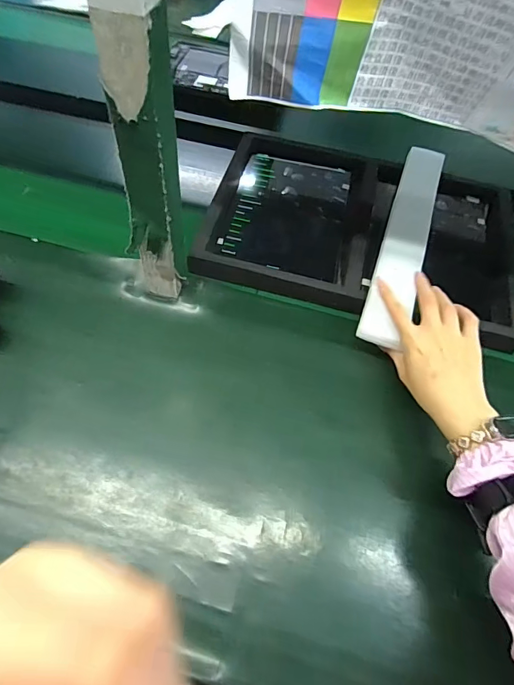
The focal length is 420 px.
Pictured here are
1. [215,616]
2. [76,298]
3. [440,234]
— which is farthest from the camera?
[440,234]

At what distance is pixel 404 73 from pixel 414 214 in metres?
0.297

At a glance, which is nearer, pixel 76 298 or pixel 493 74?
pixel 493 74

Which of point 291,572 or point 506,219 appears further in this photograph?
point 506,219

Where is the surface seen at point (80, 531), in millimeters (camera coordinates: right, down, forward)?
(-170, 180, 400)

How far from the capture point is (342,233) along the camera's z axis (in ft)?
1.910

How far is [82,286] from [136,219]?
0.551ft

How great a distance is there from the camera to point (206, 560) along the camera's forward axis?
0.403m

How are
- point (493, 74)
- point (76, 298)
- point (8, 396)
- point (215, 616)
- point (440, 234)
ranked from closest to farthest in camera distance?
point (493, 74)
point (215, 616)
point (8, 396)
point (76, 298)
point (440, 234)

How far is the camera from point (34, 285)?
516mm

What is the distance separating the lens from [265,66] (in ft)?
0.967

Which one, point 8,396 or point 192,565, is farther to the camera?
point 8,396

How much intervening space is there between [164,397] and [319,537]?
0.220 metres

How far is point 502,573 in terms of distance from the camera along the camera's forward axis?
34.3 centimetres

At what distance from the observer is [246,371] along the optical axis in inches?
19.52

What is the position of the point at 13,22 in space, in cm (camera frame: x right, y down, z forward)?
(-65.6, -86.4, 103.0)

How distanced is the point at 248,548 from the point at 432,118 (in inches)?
16.25

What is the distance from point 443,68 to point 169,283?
1.100 ft

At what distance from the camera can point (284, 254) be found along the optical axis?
1.866 feet

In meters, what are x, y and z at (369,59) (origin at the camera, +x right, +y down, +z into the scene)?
(0.082, -0.208, 0.299)

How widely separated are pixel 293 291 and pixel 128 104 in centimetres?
30.8

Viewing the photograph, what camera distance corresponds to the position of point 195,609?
38.0 centimetres

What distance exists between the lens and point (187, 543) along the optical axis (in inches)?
16.04
